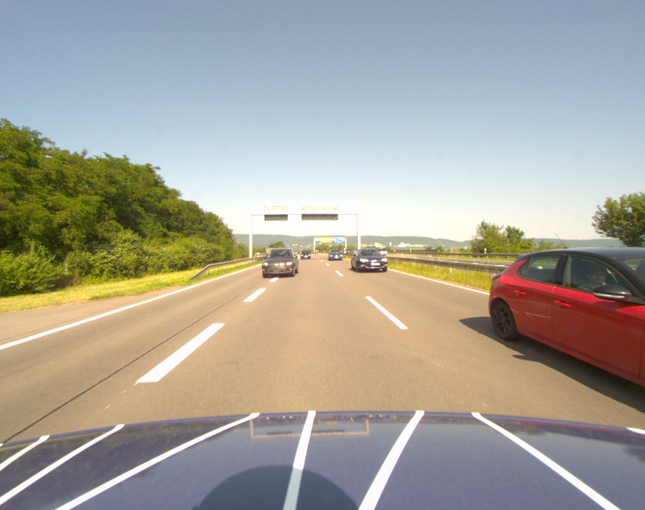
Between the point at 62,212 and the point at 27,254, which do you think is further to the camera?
the point at 62,212

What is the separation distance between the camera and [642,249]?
2534cm

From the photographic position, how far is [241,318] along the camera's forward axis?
310 inches

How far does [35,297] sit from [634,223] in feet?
129

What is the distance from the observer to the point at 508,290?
506cm

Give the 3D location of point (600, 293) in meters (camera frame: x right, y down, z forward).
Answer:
(3.82, 0.53, 4.56)

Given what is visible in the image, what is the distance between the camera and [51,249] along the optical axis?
69.4ft

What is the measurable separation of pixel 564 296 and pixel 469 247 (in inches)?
1861

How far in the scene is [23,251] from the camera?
19229 millimetres

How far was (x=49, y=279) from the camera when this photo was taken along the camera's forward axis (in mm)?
17242

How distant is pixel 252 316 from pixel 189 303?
369 centimetres

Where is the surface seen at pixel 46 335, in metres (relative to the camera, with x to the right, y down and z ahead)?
(-6.01, 1.75, 6.76)

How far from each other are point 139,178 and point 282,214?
725 inches

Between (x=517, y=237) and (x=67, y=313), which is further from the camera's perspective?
(x=517, y=237)

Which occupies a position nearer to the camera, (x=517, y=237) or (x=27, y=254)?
(x=27, y=254)

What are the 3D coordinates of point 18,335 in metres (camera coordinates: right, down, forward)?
(-6.78, 1.79, 6.90)

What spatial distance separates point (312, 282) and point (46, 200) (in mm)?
19396

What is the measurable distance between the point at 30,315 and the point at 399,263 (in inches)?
832

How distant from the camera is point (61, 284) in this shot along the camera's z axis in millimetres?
19884

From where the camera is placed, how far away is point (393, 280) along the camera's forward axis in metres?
15.2

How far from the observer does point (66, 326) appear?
762 centimetres

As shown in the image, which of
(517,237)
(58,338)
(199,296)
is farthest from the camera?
(517,237)

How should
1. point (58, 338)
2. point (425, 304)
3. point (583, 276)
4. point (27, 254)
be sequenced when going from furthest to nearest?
1. point (27, 254)
2. point (425, 304)
3. point (58, 338)
4. point (583, 276)
